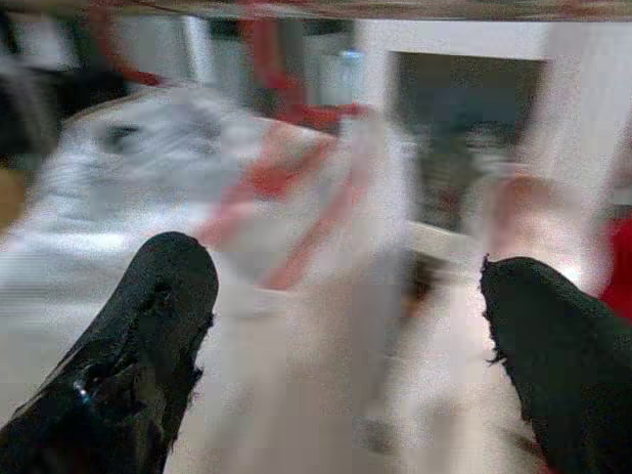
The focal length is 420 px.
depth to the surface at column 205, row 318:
9.5 centimetres
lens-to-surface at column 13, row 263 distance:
24.3 centimetres
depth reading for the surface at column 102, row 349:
6.2 centimetres
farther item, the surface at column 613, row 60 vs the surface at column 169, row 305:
the surface at column 613, row 60
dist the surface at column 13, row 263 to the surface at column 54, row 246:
2.3 centimetres
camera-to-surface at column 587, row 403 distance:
6.7 centimetres
